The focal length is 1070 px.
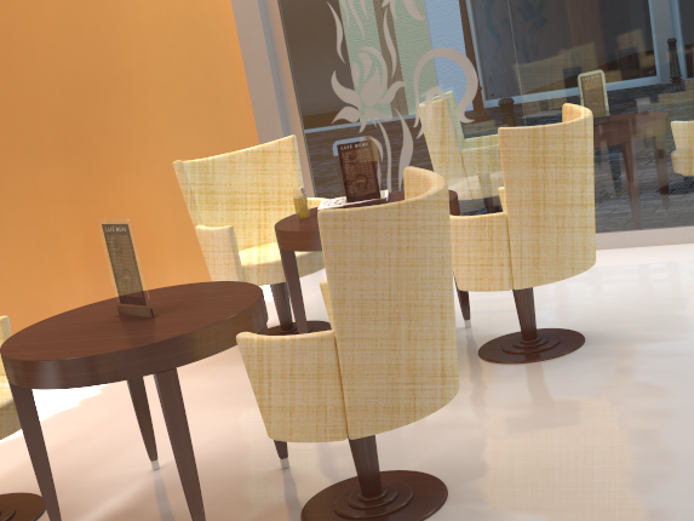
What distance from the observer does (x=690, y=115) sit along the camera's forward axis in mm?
5963

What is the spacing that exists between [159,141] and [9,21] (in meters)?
1.20

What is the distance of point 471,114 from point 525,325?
2206mm

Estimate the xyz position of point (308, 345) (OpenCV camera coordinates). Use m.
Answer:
(-0.11, 0.24, 2.96)

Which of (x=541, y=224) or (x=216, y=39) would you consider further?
(x=216, y=39)

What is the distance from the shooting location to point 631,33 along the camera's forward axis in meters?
6.01

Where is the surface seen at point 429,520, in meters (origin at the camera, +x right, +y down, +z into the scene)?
(0.25, 0.79, 3.23)

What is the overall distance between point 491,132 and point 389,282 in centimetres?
378

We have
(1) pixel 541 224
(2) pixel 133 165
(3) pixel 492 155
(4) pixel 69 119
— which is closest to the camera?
(1) pixel 541 224

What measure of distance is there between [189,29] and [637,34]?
268 cm

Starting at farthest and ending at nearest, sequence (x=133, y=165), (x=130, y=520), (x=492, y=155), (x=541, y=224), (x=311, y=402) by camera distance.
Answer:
(x=492, y=155) > (x=133, y=165) > (x=541, y=224) > (x=130, y=520) > (x=311, y=402)

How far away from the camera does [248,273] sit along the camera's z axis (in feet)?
17.7

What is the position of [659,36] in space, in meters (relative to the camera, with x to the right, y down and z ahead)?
(1.73, -1.24, 5.94)

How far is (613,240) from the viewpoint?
6.34m

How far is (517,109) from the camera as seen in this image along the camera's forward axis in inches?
253

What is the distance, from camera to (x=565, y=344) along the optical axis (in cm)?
466

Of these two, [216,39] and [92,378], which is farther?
[216,39]

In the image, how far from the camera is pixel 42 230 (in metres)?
5.50

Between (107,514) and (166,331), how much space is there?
2.79ft

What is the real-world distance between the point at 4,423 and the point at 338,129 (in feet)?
12.5

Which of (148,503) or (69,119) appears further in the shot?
(69,119)

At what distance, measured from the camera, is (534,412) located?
13.0 feet

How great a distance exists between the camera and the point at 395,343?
2.99 m
